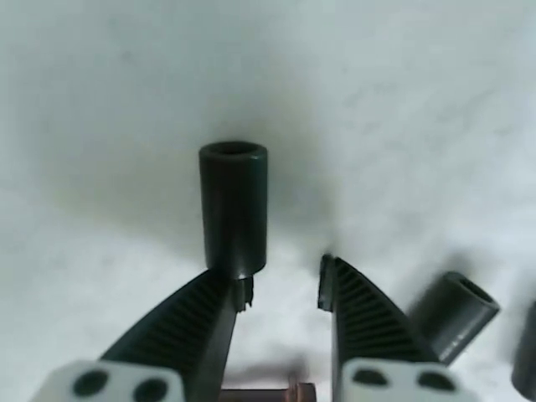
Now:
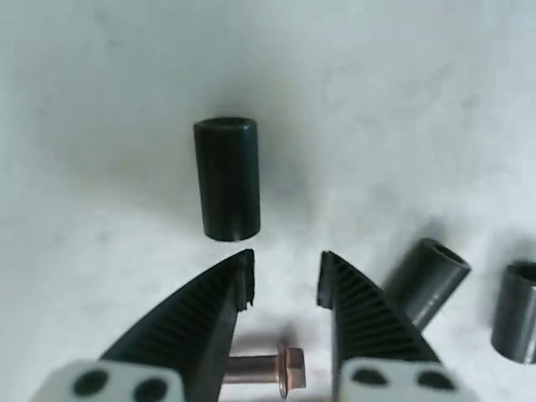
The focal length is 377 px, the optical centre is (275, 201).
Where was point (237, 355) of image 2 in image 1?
[244, 387]
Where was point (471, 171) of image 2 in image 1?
[503, 203]
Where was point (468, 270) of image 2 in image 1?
[497, 310]
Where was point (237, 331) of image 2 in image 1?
[244, 361]
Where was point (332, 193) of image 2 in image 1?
[353, 222]
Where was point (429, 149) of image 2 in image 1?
[459, 179]
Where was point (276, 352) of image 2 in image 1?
[286, 385]
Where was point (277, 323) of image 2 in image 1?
[288, 355]
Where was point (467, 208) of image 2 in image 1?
[497, 242]
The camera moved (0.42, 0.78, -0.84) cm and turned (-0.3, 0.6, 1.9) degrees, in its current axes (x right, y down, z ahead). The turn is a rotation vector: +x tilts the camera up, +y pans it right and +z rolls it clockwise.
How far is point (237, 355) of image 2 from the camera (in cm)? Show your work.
Match in image 1: (244, 387)
Lens distortion: small
With the camera's turn undone = (244, 387) rotated by (0.3, -0.6, -1.9) degrees = (246, 386)
Shift in y = 386 - 355 = 31 px
Pixels from centre = 386 - 201 = 185 px
Depth = (focal length * move down - pixels from centre * move ahead) / shift = (377 * 0.78 - 185 * (-0.84)) / 31 = (294.06 - (-155.4)) / 31 = 449.46 / 31 = 14.5 cm
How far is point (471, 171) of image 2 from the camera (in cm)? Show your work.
Match in image 1: (503, 203)
Lens distortion: small
With the camera's turn undone = (503, 203) rotated by (0.3, -0.6, -1.9) degrees = (498, 194)
Shift in x = 498 - 471 = 27 px
Pixels from centre = 498 - 275 = 223 px
Depth = (focal length * move right - pixels from centre * move ahead) / shift = (377 * 0.42 - 223 * (-0.84)) / 27 = (158.34 - (-187.32)) / 27 = 345.66 / 27 = 12.8 cm
